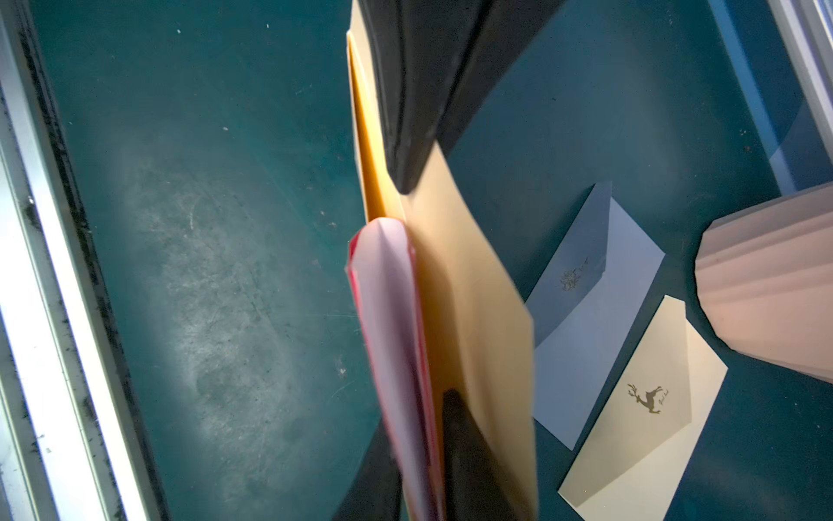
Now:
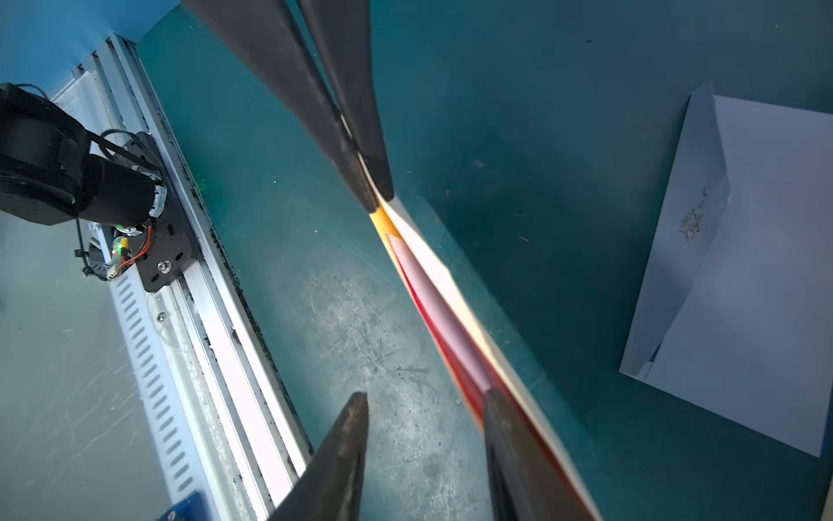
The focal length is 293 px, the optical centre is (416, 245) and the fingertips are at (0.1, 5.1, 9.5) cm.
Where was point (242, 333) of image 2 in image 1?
[49, 214]
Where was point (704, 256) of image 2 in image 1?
[574, 307]
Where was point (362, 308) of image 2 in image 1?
[261, 245]
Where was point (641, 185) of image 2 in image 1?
[543, 233]
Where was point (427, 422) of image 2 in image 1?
[301, 385]
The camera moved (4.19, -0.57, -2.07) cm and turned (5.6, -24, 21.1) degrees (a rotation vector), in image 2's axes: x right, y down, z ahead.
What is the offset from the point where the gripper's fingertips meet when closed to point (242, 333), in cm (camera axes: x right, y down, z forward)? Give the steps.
In image 1: (49, 214)
Lens distortion: small
Without the rotation = (49, 214) rotated by (-5.6, 24, -21.1) degrees = (273, 325)
Parallax in x = 273 − 242 = 31 px
Pixels from centre = 273 − 416 = -143 px
Depth = (focal length × move right − pixels from centre × move ahead) / parallax = (293 × 4.19 − (-143) × (-2.07)) / 31 = (1227.67 − 296.01) / 31 = 931.66 / 31 = 30.1 cm
Right of the camera ≈ -18.0 cm
Down from the camera ≈ 8.5 cm
From the fingertips = (right, down, depth) − fingertips = (-18.0, 8.5, 30.1) − (0.1, 5.1, 9.5) = (-18.1, 3.4, 20.6) cm
Between the fingers? no
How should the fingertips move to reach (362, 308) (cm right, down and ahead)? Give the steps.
In image 1: (261, 245)
Lens distortion: small
Without the rotation = (261, 245) rotated by (-5.6, 24, -21.1) degrees = (407, 301)
Parallax in x = 407 − 362 = 45 px
Pixels from centre = 407 − 416 = -9 px
Depth = (focal length × move right − pixels from centre × move ahead) / parallax = (293 × 4.19 − (-9) × (-2.07)) / 45 = (1227.67 − 18.63) / 45 = 1209.04 / 45 = 26.9 cm
Right of the camera ≈ -5.0 cm
Down from the camera ≈ 5.4 cm
From the fingertips = (right, down, depth) − fingertips = (-5.0, 5.4, 26.9) − (0.1, 5.1, 9.5) = (-5.1, 0.3, 17.4) cm
Between the fingers? no
